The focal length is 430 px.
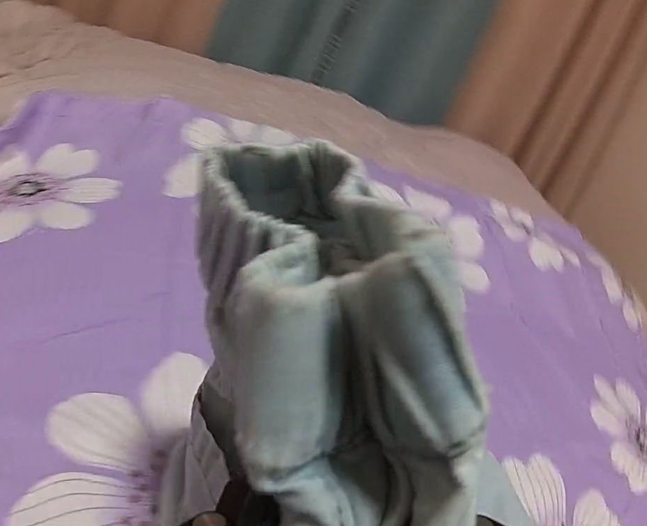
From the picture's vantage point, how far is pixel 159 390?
0.29m

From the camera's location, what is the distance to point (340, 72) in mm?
1288

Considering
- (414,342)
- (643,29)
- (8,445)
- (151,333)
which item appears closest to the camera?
(414,342)

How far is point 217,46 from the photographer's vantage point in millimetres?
1224

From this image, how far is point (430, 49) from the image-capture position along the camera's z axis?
4.169 ft

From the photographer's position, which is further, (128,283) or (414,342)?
(128,283)

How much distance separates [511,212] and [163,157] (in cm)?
65.3

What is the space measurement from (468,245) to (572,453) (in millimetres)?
374

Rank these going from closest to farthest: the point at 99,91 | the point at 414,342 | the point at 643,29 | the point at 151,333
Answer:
the point at 414,342, the point at 151,333, the point at 99,91, the point at 643,29

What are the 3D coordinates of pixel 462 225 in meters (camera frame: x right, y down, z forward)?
(0.225, -0.066, 0.681)

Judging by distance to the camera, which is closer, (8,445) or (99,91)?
(8,445)

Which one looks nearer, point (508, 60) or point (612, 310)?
point (612, 310)

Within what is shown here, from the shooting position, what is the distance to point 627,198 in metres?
1.34

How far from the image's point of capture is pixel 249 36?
1.21 meters

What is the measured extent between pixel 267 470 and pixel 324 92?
3.984 feet

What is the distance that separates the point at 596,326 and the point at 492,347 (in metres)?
0.31

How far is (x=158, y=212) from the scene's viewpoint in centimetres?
50.9

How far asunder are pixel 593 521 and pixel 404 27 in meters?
1.38

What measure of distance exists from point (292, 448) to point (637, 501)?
48.3 centimetres

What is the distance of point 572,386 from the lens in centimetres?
48.2

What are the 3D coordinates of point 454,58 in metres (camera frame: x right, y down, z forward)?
(0.419, -0.709, 1.301)

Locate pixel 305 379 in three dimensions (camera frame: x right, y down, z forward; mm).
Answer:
(-3, 20, 73)

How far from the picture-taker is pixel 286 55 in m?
1.26
